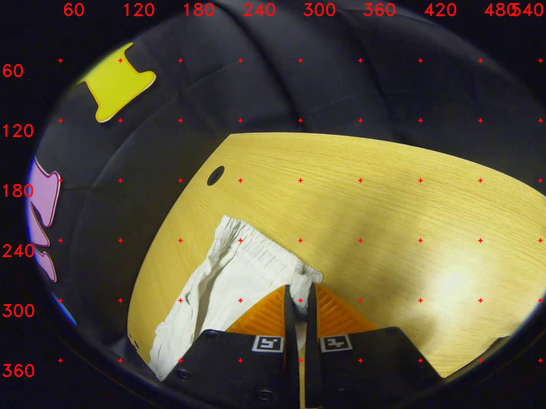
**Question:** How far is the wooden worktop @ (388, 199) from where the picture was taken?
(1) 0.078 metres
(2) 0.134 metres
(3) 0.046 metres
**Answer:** 2

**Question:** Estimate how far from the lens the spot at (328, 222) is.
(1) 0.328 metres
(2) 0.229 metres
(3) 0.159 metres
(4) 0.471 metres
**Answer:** 3

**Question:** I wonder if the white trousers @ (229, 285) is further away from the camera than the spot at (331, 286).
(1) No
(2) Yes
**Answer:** 2

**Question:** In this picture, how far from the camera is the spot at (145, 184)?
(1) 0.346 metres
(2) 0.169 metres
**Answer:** 1

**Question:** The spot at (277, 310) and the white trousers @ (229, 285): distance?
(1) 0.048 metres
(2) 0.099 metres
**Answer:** 2

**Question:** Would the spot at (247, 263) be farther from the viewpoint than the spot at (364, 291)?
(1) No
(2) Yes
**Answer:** 2

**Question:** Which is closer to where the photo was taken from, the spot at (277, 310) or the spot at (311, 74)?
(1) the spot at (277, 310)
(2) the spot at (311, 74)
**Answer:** 1

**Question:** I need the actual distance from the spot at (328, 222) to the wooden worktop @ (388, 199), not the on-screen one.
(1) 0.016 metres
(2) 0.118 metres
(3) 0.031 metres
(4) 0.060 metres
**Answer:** 4

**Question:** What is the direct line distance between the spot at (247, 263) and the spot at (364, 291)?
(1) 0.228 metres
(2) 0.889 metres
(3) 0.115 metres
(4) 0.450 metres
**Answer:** 3

